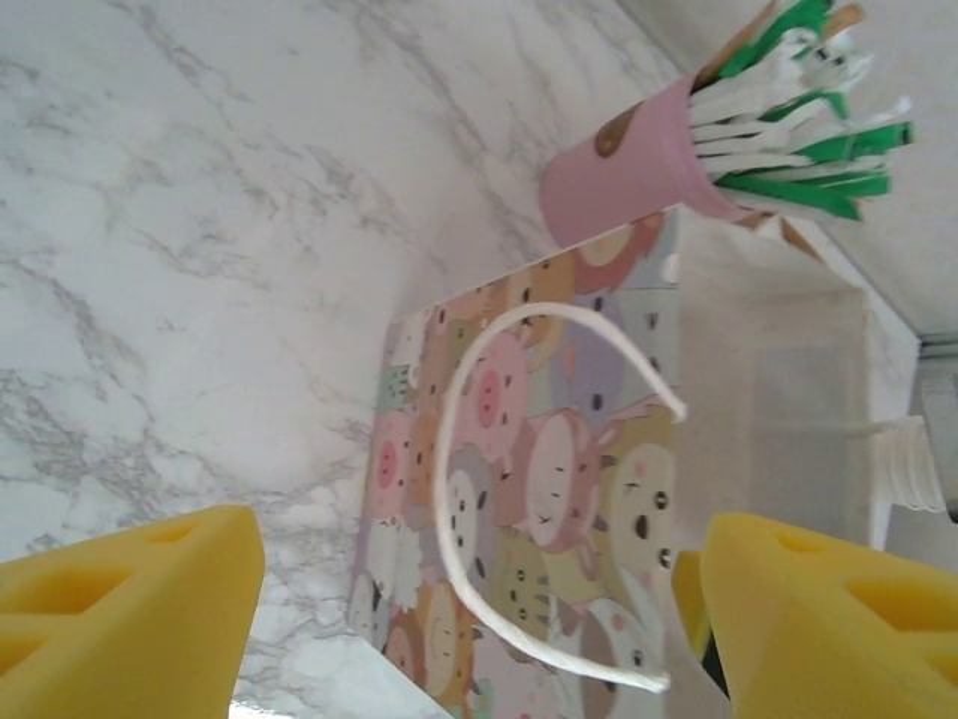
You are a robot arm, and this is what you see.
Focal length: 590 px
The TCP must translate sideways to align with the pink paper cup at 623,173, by 3.9 in right.
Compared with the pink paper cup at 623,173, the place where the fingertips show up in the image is lower.
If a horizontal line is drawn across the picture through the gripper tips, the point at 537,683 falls below it.
